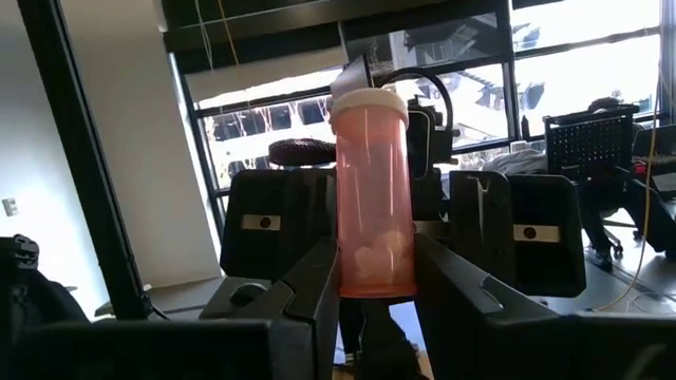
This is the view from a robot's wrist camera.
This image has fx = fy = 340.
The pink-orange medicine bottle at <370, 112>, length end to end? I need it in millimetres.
63
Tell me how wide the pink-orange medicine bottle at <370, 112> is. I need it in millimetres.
22
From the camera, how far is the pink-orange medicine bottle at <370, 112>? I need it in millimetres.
106
